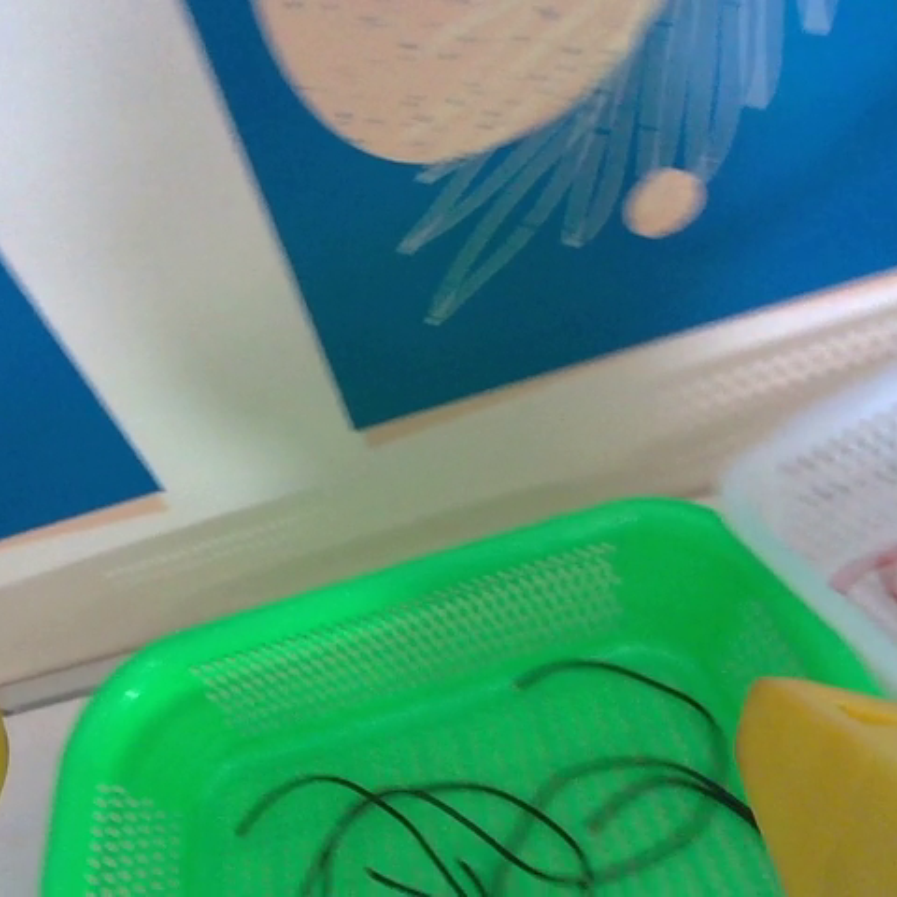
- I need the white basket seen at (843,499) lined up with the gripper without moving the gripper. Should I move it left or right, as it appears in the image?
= left
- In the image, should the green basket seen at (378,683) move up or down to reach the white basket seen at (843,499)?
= up
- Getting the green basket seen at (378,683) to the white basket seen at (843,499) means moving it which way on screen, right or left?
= right
